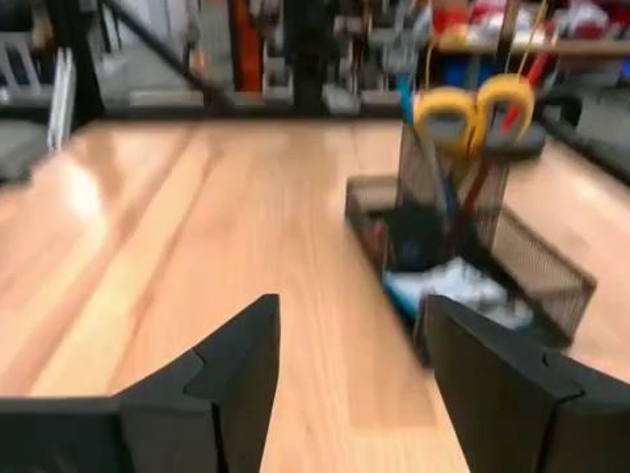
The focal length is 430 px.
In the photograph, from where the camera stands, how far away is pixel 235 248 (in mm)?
376

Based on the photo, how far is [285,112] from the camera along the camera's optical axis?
69.8cm

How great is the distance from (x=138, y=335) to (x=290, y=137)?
41.9 cm

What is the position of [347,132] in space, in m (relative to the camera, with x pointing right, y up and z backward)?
(0.050, 0.163, -0.663)

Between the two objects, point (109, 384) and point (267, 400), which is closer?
point (267, 400)

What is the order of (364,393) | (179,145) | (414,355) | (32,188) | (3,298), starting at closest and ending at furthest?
(364,393), (414,355), (3,298), (32,188), (179,145)

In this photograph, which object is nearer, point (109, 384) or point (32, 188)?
point (109, 384)

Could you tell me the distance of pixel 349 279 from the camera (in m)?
0.341

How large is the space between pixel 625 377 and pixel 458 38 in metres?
2.307

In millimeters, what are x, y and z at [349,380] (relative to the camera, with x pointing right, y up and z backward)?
(21, -87, -256)

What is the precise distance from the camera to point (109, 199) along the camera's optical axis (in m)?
0.459

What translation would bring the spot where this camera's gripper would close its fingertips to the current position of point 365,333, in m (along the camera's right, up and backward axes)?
(0.025, -0.047, -0.182)

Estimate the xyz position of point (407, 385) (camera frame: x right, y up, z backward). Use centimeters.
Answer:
(5.5, -8.9, -25.4)

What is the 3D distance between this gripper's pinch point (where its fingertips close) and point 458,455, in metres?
0.156

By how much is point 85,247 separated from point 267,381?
0.349 m

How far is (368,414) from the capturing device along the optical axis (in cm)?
23.6

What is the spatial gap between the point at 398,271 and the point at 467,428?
25.6 cm

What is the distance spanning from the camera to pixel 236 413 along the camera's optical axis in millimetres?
66

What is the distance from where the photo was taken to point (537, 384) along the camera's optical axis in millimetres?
62

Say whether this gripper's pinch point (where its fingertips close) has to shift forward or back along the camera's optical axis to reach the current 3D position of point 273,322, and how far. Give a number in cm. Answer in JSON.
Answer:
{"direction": "back", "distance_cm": 1.9}

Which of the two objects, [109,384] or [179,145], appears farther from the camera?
[179,145]

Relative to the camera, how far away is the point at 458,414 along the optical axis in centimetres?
8.7

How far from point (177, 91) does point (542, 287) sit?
717 millimetres

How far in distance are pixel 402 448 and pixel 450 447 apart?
2.6cm

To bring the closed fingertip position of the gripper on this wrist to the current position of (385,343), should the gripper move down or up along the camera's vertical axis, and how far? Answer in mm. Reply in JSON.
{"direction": "down", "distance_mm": 52}

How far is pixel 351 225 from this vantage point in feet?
1.333

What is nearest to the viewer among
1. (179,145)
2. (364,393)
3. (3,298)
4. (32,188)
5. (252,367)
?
(252,367)
